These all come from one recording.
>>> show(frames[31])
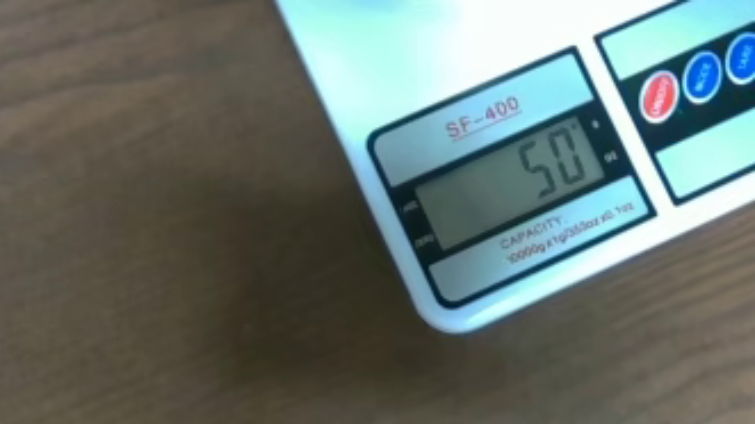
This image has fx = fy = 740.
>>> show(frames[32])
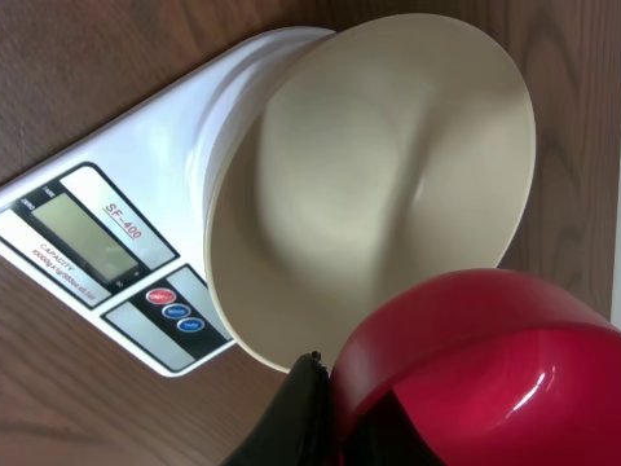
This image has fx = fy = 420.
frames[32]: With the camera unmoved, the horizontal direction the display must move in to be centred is right.
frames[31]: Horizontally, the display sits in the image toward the right.
